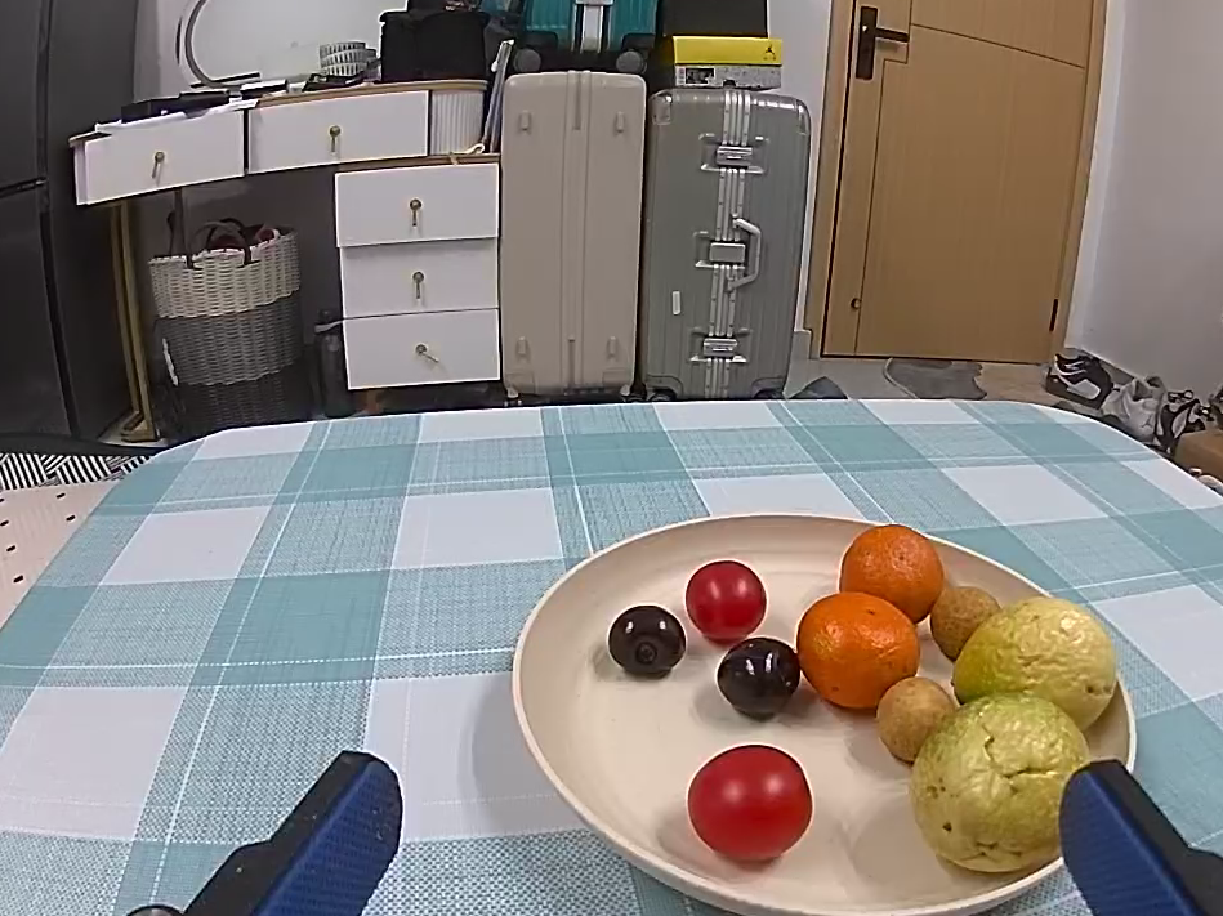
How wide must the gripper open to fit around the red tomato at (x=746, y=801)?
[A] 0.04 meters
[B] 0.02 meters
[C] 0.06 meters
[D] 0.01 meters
[A] 0.04 meters
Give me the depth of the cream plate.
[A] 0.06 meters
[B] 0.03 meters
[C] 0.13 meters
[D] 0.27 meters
[D] 0.27 meters
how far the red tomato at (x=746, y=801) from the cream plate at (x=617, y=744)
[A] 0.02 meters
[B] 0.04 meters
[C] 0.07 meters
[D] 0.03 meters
[C] 0.07 meters
